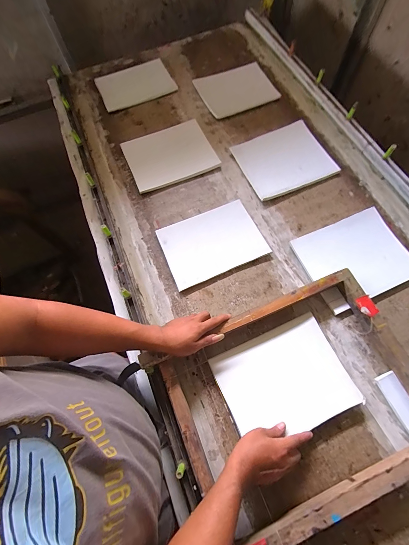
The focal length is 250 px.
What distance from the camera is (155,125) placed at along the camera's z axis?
84.1 cm

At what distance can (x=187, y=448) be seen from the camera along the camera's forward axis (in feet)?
1.597

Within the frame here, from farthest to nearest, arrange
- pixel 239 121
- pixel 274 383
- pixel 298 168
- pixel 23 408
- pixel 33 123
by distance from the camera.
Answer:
pixel 33 123 > pixel 239 121 > pixel 298 168 > pixel 274 383 > pixel 23 408

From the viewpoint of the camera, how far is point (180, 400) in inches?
20.35

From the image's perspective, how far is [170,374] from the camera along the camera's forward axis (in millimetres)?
540

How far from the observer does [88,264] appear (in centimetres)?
156.4

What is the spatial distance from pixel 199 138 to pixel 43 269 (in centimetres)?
121.3

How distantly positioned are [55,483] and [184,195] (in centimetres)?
68.1

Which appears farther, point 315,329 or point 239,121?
point 239,121

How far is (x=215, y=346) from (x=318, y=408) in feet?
0.821

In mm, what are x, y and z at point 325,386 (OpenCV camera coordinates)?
(265, 251, 555)

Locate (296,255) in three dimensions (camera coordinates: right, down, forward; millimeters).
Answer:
(249, -47, 683)

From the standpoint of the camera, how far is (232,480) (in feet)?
1.357

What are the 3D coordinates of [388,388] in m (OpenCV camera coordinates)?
(0.405, 0.256, 0.555)

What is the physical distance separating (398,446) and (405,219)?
22.20 inches

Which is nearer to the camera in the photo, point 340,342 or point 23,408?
point 23,408

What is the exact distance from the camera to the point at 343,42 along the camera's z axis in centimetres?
107.7

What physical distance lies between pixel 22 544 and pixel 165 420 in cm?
34.1

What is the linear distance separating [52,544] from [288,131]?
0.987 meters

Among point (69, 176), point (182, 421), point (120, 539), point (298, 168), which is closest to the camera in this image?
point (120, 539)

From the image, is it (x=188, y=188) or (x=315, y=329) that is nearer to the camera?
(x=315, y=329)

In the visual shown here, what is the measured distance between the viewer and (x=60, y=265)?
1509 mm

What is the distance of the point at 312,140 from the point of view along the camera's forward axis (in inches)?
31.06
